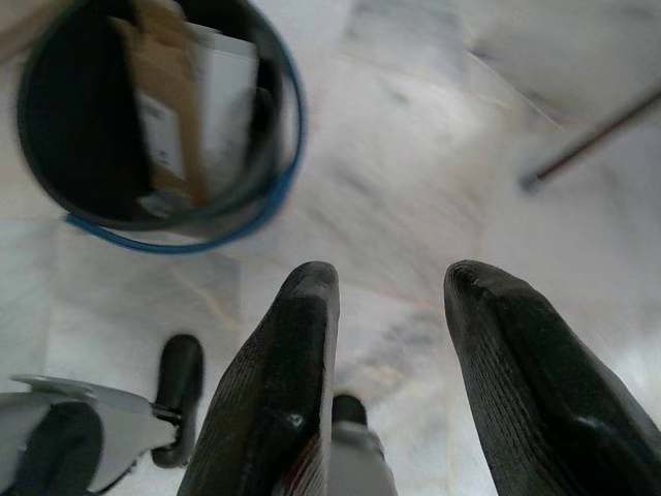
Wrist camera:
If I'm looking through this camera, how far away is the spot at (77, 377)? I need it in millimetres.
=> about 689 millimetres
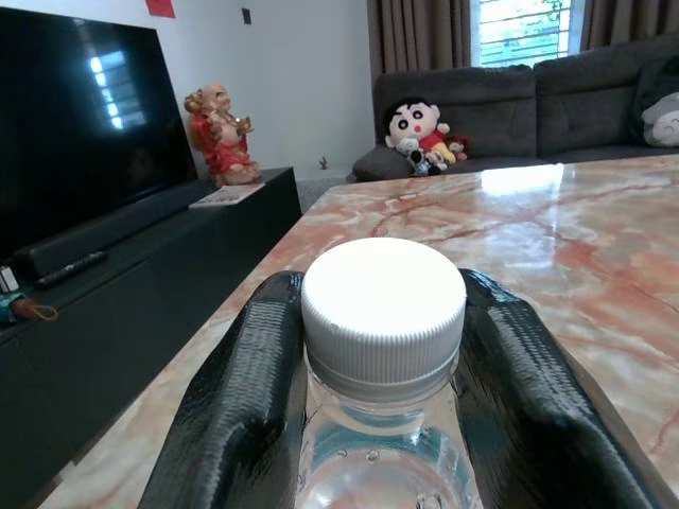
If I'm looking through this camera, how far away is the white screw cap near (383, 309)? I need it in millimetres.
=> about 73 millimetres
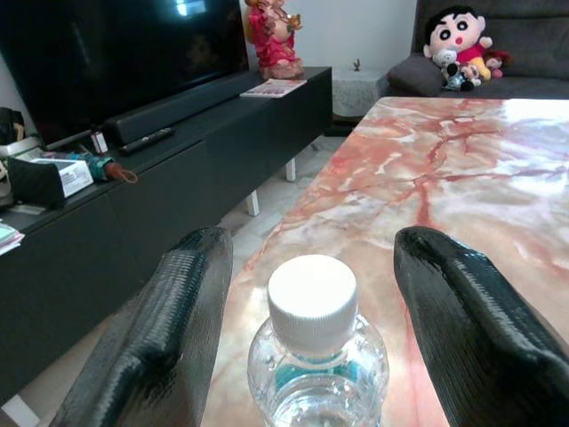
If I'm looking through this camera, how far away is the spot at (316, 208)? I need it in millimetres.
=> about 423 millimetres
